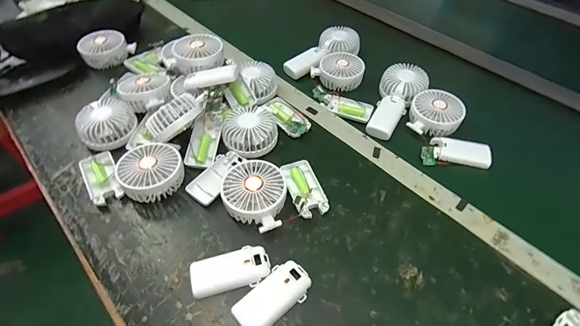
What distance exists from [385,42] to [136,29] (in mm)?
787

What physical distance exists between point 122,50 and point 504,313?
78.7 cm

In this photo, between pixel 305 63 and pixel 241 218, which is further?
pixel 305 63

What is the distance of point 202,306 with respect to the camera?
15.08 inches

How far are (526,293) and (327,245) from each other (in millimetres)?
247

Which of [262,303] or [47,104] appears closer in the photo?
[262,303]

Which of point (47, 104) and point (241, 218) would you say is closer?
point (241, 218)

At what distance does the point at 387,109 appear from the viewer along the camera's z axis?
605 mm

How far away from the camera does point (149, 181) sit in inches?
17.94

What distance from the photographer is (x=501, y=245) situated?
0.44 metres

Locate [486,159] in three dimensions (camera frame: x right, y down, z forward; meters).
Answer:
(0.323, -0.006, 0.546)

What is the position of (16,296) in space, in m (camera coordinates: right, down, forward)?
(-0.989, 0.483, 1.202)

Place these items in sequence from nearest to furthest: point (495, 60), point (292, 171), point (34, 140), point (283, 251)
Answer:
point (283, 251) → point (292, 171) → point (34, 140) → point (495, 60)

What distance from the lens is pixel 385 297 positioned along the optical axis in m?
0.39

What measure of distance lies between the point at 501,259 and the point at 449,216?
7.9 centimetres

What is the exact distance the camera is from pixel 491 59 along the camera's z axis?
42.21 inches

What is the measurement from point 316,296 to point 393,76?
439 millimetres

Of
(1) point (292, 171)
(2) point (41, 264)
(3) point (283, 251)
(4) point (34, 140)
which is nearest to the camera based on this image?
(3) point (283, 251)

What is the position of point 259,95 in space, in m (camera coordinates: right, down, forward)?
(-0.055, -0.123, 0.600)

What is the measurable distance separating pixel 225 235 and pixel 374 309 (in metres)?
0.20

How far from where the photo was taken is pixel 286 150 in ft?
1.78

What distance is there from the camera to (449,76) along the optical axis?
1.13m

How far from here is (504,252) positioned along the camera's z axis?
0.43 meters
